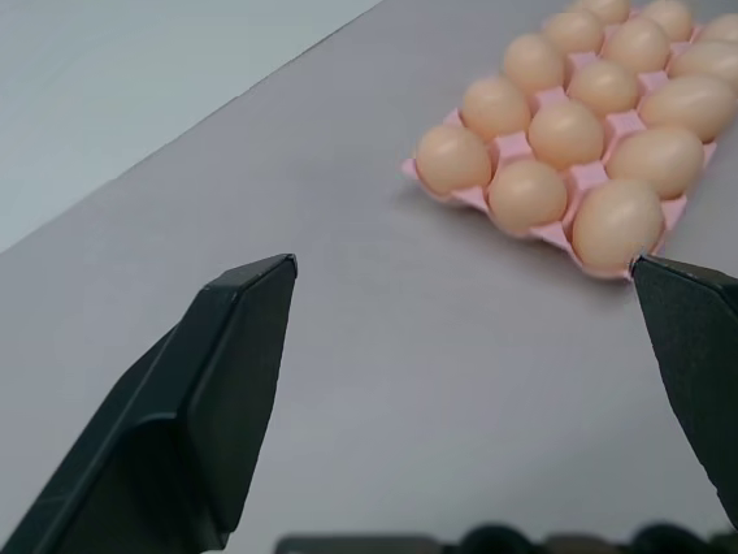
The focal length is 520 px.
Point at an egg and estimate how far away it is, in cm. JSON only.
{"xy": [665, 156], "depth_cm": 24.7}
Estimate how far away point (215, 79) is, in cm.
39.0
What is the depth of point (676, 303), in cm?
8.8
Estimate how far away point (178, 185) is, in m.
0.318
